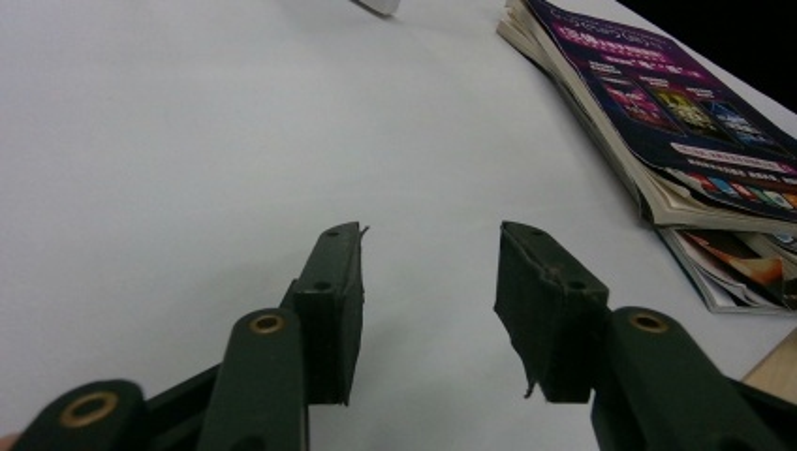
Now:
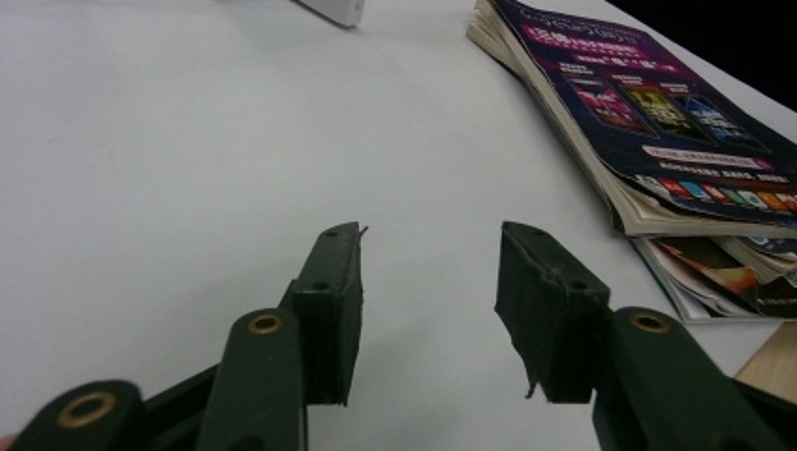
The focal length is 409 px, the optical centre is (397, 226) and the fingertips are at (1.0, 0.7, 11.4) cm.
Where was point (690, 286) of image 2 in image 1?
[718, 275]
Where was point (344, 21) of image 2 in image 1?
[382, 10]
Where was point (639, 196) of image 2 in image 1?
[671, 185]
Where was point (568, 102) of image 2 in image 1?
[600, 97]
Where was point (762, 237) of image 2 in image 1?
[787, 236]
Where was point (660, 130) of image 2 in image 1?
[687, 130]
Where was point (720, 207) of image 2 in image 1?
[748, 203]
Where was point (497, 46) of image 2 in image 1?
[527, 42]
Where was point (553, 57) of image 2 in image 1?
[583, 55]
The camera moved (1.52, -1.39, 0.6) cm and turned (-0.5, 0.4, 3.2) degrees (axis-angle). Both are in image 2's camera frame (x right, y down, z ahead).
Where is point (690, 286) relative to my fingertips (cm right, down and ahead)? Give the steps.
Same point in image 1: (718, 275)
Lens distortion: small
Corrected for the turn = (718, 275) rotated by (0.5, -0.4, -3.2) degrees = (715, 253)
Parallax in y = 253 - 286 = -33 px
Pixels from centre = 253 - 226 = 27 px
Depth = (focal length * move down - pixels from centre * move ahead) / parallax = (409 * (-1.39) - 27 * 0.6) / (-33) = (-568.51 - 16.2) / (-33) = -584.71 / (-33) = 17.7 cm
Right of the camera = (x - centre x) * depth / focal length = (690 - 397) * 17.7 / 409 = 12.7 cm
Down from the camera = (y - centre y) * depth / focal length = (286 - 226) * 17.7 / 409 = 2.6 cm
From the fingertips = (right, down, depth) - fingertips = (12.7, 2.6, 17.7) - (1.0, 0.7, 11.4) = (11.7, 1.9, 6.3) cm
Is that point where the fingertips would close? no
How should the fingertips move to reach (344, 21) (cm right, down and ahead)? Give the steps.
Same point in image 1: (382, 10)
Lens distortion: small
Corrected for the turn = (382, 10) rotated by (0.5, -0.4, -3.2) degrees = (367, 7)
Parallax in x = 367 - 344 = 23 px
Pixels from centre = 367 - 397 = -30 px
Depth = (focal length * move right - pixels from centre * move ahead) / parallax = (409 * 1.52 - (-30) * 0.6) / 23 = (621.68 - (-18)) / 23 = 639.68 / 23 = 27.8 cm
Right of the camera = (x - centre x) * depth / focal length = (344 - 397) * 27.8 / 409 = -3.6 cm
Down from the camera = (y - centre y) * depth / focal length = (21 - 226) * 27.8 / 409 = -13.9 cm
From the fingertips = (right, down, depth) - fingertips = (-3.6, -13.9, 27.8) - (1.0, 0.7, 11.4) = (-4.6, -14.6, 16.4) cm
Is that point where the fingertips would close? no
